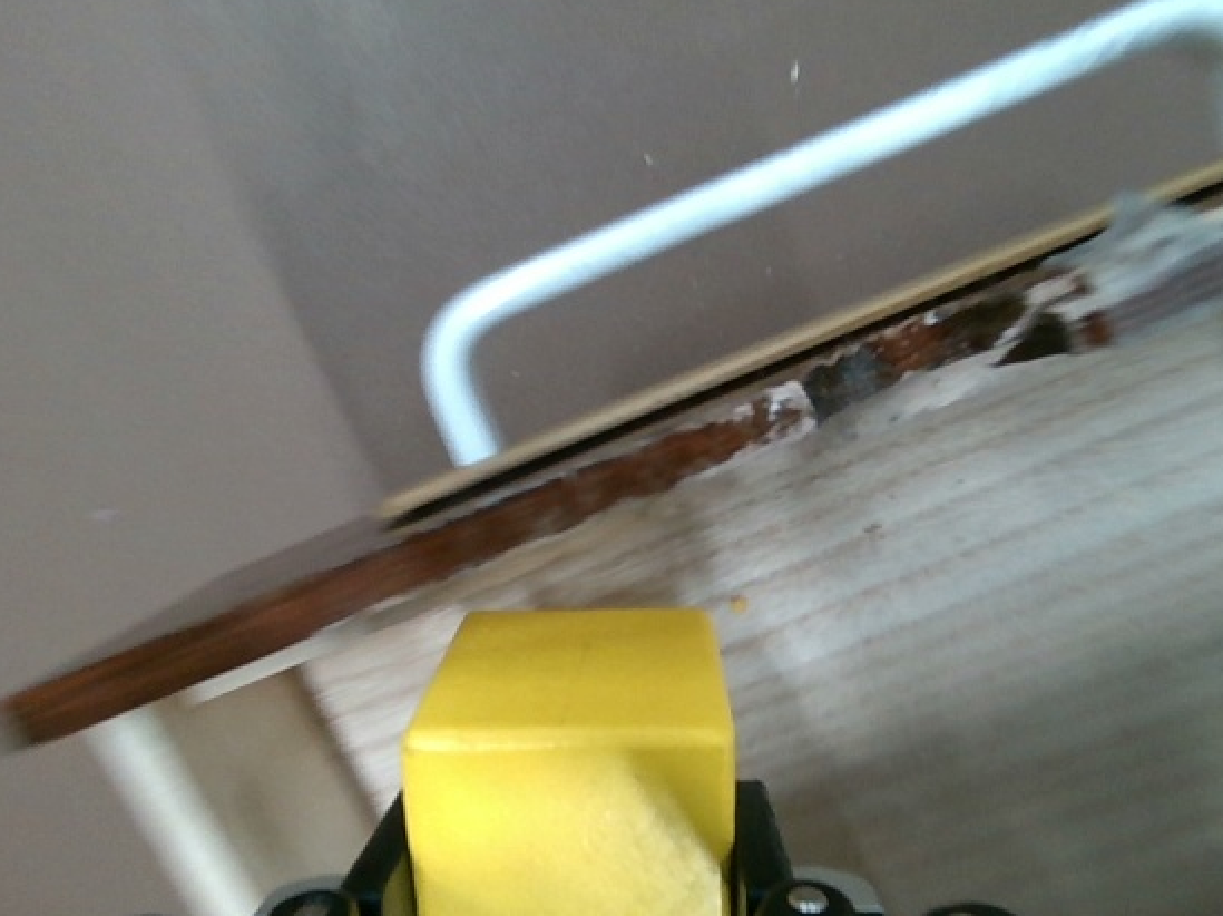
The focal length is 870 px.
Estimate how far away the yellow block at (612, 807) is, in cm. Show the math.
True size ≈ 4.8 cm
Endpoints: (406, 807), (731, 807)
Apparent size = 731 − 406 = 325 px
Depth = focal length × true size / apparent size = 870 × 4.8 / 325 = 12.8 cm
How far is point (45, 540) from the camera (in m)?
0.311
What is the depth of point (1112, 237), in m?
0.129
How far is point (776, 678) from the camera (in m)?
0.210
